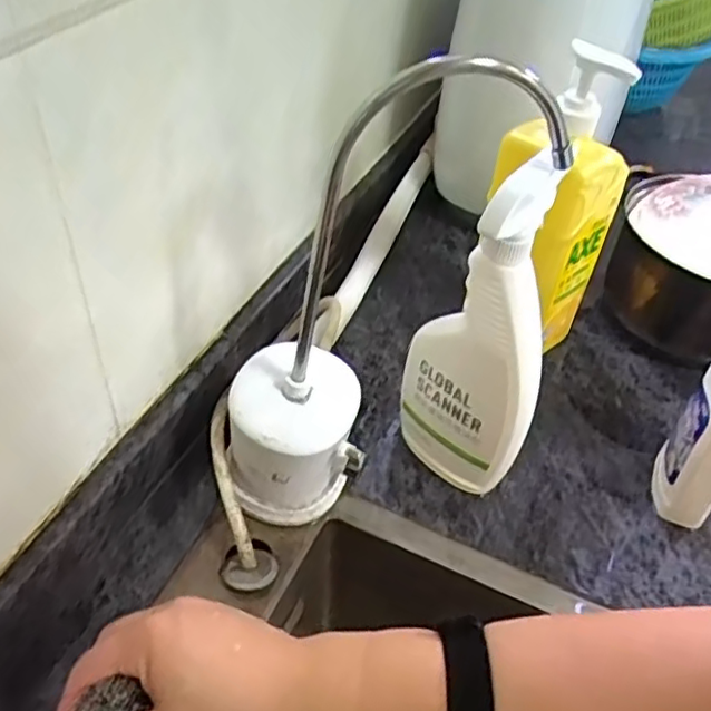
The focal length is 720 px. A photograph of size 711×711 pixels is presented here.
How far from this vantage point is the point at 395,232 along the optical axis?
788 millimetres

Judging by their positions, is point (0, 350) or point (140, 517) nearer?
point (0, 350)

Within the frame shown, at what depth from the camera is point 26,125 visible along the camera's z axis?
33.7cm

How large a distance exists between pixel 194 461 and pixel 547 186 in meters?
0.344

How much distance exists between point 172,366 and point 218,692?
0.278m

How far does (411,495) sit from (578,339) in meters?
0.257

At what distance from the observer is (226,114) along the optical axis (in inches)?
20.10

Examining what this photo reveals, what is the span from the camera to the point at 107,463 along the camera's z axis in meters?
0.501

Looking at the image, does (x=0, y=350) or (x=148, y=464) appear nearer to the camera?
(x=0, y=350)

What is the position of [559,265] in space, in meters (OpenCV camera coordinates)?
(0.167, -0.073, 0.587)

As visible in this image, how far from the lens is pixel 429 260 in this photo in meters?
0.773

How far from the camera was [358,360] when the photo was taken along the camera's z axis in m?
0.663

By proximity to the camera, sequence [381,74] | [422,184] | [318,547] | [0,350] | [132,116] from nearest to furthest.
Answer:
[0,350] → [132,116] → [318,547] → [381,74] → [422,184]

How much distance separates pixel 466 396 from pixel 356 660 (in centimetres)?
22.5

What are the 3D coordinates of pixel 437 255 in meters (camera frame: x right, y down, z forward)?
(0.090, -0.109, 0.784)

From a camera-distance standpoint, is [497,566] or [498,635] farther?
[497,566]

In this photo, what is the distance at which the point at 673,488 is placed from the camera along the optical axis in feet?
1.777

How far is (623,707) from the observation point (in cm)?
29.7

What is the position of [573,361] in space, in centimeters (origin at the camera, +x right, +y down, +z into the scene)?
(20.6, 0.6, 68.0)

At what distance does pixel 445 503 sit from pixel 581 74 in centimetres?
33.6

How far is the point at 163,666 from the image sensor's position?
33.5cm

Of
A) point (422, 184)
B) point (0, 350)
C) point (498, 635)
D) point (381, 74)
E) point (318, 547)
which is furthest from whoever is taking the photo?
point (422, 184)

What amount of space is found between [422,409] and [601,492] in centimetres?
16.5
